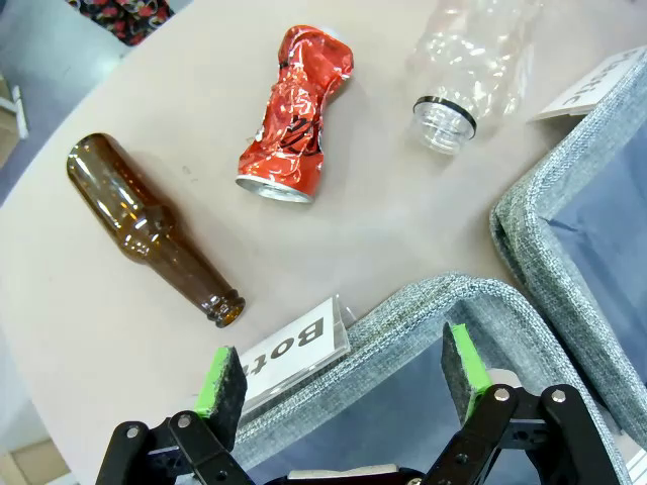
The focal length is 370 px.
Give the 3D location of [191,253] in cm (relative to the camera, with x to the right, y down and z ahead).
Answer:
(-8.9, 0.3, 23.7)

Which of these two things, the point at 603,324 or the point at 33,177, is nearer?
the point at 603,324

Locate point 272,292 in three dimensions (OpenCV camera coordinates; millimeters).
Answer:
(-36, 32, 259)

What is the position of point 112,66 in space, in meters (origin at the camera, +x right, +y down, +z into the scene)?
(-1.000, -0.864, 1.387)

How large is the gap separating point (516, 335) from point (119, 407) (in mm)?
318

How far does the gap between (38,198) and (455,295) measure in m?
0.405

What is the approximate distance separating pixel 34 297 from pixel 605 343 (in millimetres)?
473

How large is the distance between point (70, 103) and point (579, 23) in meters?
1.972

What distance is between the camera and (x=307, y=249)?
25.8cm

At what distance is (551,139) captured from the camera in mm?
235

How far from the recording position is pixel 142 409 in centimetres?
26.9

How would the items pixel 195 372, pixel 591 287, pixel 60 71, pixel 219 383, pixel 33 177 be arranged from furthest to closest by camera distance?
pixel 60 71 → pixel 33 177 → pixel 195 372 → pixel 591 287 → pixel 219 383

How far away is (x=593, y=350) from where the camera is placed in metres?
0.150

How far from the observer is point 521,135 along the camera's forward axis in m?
0.239

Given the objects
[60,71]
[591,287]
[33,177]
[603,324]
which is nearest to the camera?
[603,324]

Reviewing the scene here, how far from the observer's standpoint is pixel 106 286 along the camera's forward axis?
28.3 cm

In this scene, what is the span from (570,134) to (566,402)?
0.459 ft

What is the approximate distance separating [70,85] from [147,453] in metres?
2.037

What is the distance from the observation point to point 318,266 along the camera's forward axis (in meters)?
0.256

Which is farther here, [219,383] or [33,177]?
[33,177]

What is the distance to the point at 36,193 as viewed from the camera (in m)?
0.311

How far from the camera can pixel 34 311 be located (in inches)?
11.72
